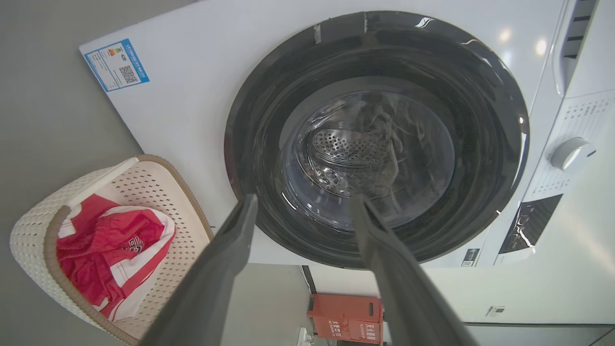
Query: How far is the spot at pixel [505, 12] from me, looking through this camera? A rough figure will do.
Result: 27 centimetres
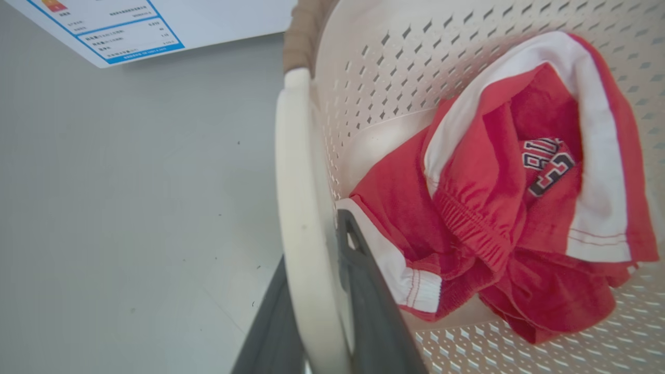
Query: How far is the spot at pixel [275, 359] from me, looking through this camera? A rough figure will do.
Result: 5 centimetres
